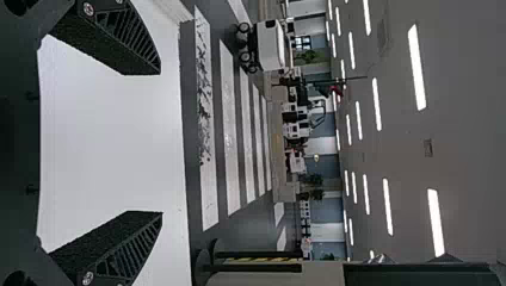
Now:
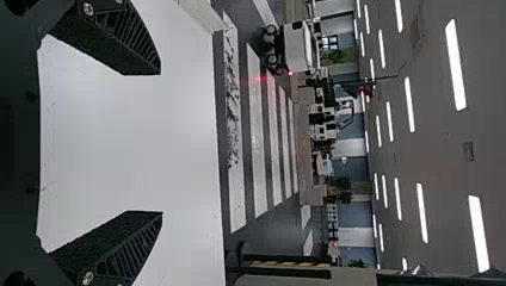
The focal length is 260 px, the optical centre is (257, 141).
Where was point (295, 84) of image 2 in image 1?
[268, 82]
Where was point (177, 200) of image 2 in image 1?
[137, 192]
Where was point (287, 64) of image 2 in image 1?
[260, 63]
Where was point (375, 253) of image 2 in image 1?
[345, 247]
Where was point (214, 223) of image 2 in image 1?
[178, 216]
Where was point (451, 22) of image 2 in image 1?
[413, 27]
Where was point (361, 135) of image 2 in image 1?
[332, 133]
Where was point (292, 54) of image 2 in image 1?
[266, 52]
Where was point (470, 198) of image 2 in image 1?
[429, 191]
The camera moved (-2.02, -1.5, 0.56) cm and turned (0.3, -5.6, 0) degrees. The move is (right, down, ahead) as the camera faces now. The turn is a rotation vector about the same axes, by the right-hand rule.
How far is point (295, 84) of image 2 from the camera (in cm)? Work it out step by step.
Match in image 1: (268, 82)
Lens distortion: small
Without the rotation = (268, 82) rotated by (-0.3, 5.6, 0) degrees = (294, 83)
Shift in x = 294 − 295 = -1 px, too small to triangulate
Depth by eye ≈ 671.1 cm
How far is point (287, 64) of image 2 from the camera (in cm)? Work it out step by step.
Match in image 1: (260, 63)
Lens distortion: small
Without the rotation = (260, 63) rotated by (-0.3, 5.6, 0) degrees = (286, 64)
Shift in x = 286 − 287 = -1 px, too small to triangulate
Depth by eye ≈ 435.8 cm
